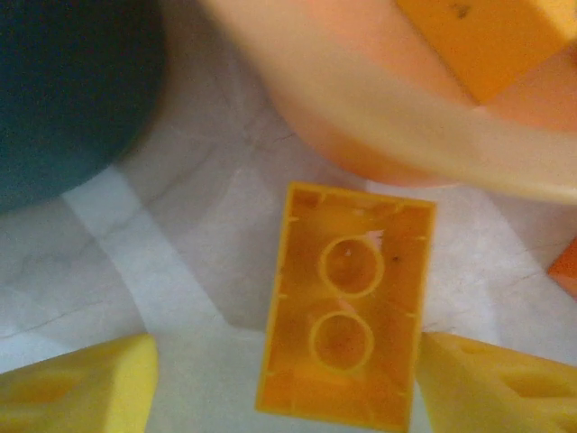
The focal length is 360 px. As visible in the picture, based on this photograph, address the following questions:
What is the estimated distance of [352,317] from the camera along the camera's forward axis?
7.4 cm

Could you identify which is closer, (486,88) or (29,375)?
(29,375)

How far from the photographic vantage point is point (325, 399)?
0.077 metres

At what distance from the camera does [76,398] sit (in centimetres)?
6.0

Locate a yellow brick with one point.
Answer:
(347, 302)

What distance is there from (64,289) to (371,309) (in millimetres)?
83

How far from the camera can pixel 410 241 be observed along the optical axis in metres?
0.079

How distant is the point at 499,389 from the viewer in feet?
0.204

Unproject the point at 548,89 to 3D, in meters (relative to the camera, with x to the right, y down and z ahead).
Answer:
(0.072, -0.034, 0.094)

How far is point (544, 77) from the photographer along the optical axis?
3.73 inches

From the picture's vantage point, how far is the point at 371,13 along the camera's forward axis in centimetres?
9.7

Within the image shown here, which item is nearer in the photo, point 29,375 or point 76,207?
point 29,375

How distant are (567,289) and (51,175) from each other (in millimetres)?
130

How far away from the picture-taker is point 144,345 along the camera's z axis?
85 mm

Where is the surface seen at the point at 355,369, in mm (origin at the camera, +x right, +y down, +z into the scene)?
(15, 31, 73)

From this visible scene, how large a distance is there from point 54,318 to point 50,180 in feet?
0.136

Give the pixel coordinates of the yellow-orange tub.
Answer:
[361, 117]

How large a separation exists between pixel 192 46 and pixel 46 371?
0.289 ft

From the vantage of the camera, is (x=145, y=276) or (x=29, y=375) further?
(x=145, y=276)
